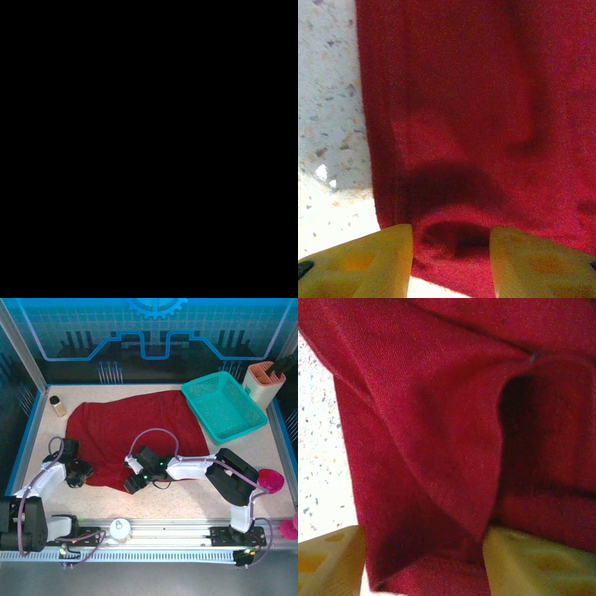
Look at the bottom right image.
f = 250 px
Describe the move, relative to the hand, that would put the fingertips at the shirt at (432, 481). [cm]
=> 0 cm right, then 2 cm up, then 1 cm forward
